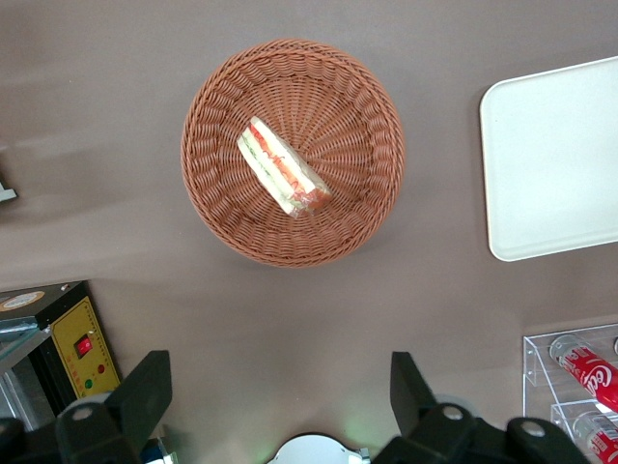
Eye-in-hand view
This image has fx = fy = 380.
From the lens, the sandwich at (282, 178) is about 0.445 m away.
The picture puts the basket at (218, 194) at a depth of 0.534 m.
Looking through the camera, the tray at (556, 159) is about 0.541 m away.
